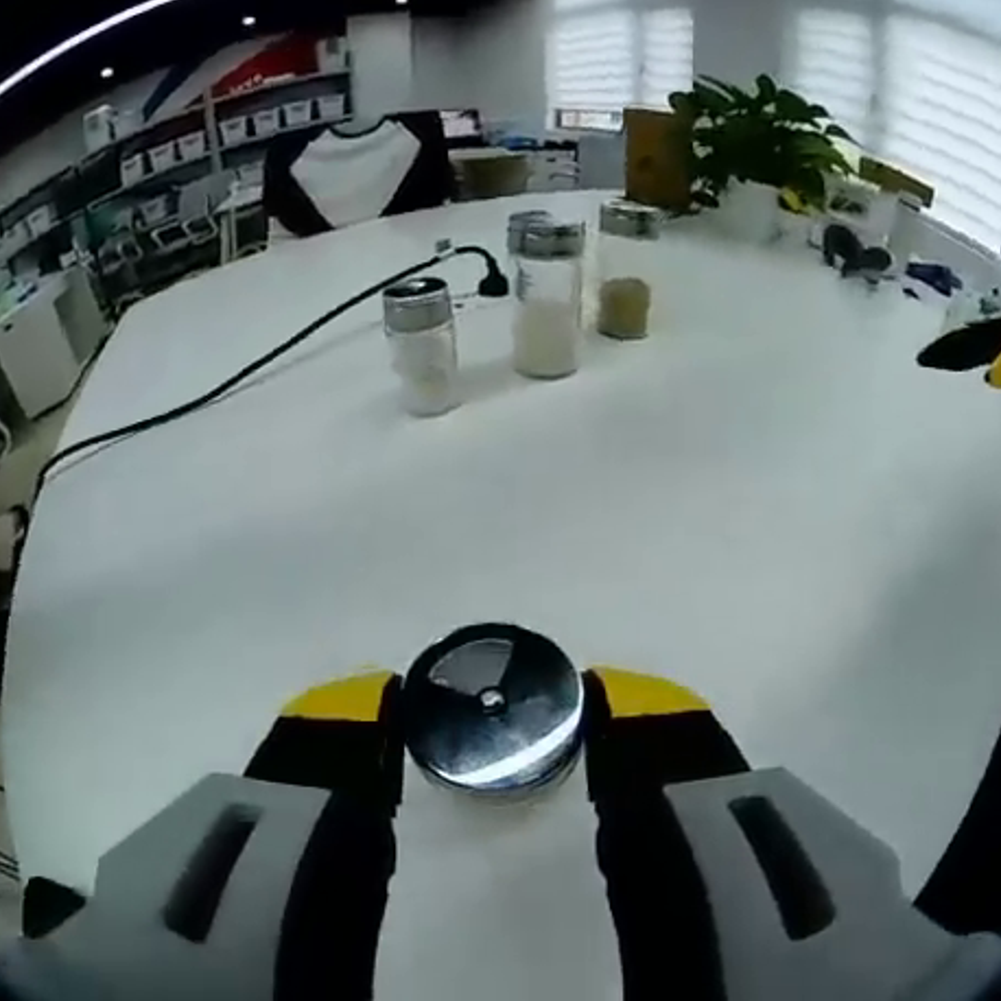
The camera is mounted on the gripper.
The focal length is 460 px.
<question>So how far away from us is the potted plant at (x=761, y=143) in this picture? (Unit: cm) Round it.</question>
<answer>59 cm.</answer>
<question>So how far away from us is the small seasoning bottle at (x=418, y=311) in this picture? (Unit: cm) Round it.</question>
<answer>27 cm.</answer>
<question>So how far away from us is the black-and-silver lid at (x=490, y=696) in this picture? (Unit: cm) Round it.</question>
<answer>10 cm.</answer>
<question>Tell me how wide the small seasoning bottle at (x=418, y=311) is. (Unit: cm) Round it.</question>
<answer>4 cm.</answer>
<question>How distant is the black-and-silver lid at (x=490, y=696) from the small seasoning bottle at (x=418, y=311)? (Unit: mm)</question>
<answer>230 mm.</answer>
